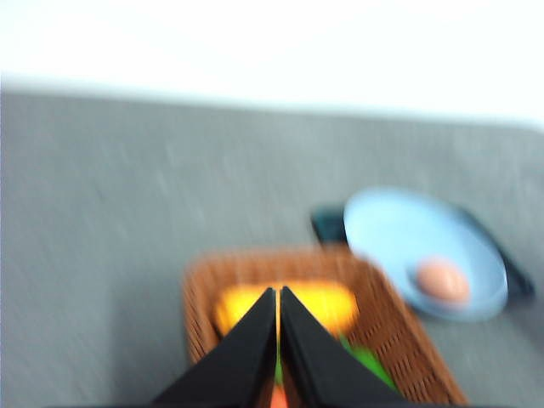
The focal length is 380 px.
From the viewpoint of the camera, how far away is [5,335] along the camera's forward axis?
12.73 inches

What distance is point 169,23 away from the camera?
2.188ft

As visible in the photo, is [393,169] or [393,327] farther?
[393,169]

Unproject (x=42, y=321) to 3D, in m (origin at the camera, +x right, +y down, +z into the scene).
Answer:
(-0.211, 0.104, 0.340)

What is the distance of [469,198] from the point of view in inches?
26.60

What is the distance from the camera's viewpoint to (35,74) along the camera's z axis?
66.2 cm

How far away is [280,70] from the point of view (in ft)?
2.564

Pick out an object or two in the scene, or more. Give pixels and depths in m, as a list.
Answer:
- egg [442,281]: 0.427 m
- plate [399,234]: 0.540 m
- basket [391,341]: 0.351 m

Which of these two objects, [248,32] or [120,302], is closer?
[120,302]

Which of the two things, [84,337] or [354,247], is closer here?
[84,337]

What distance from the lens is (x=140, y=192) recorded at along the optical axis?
19.81 inches

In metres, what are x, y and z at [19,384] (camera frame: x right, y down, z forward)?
(-0.203, 0.140, 0.296)

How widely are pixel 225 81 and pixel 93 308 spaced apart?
0.532 m

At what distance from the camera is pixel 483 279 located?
48.8 centimetres

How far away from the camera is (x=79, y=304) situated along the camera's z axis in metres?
0.361

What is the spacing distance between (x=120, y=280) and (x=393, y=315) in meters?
0.269

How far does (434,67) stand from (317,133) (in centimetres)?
34.9

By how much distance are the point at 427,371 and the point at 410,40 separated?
2.319ft
